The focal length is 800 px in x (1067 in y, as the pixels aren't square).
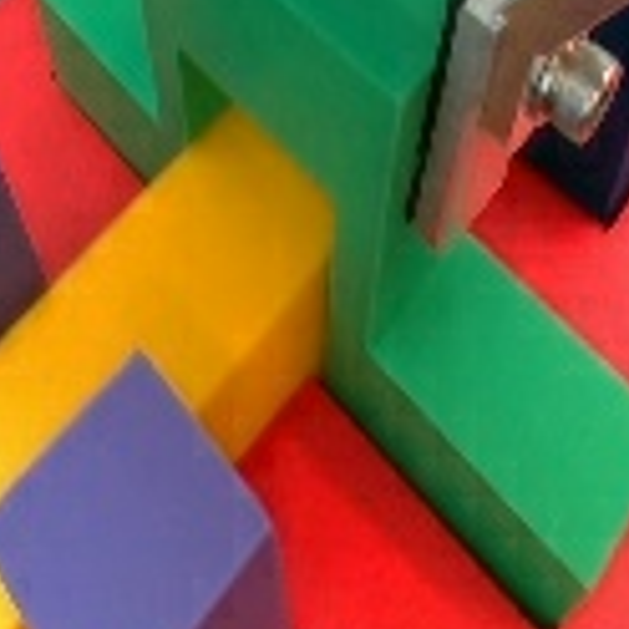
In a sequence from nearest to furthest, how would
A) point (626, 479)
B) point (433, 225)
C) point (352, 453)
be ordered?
point (433, 225) < point (626, 479) < point (352, 453)

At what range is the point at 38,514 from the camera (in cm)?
10.9

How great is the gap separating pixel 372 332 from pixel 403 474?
31 millimetres

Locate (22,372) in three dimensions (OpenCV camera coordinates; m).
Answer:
(-0.056, 0.008, 0.149)

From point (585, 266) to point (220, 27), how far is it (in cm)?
10.0

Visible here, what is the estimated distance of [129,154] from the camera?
198 mm

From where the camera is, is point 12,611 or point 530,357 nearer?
point 12,611

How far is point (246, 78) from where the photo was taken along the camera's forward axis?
13.7 cm

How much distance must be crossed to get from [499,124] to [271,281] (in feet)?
0.192

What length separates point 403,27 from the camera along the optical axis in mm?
113

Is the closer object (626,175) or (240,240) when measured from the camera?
(240,240)

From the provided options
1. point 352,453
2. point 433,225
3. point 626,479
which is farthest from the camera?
point 352,453

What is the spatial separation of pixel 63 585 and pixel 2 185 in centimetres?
6.0

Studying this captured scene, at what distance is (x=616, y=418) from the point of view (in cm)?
15.3

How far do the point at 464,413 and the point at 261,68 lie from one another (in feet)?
0.202

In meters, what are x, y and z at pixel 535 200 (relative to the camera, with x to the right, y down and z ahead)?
(0.053, -0.021, 0.195)

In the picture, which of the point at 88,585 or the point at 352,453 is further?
the point at 352,453

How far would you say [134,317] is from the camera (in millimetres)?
154

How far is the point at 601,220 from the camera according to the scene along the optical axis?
0.624 ft

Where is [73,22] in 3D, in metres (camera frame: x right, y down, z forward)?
(-0.059, -0.053, 0.186)

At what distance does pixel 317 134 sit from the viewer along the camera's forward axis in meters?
0.128

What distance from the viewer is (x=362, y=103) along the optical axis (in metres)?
0.114
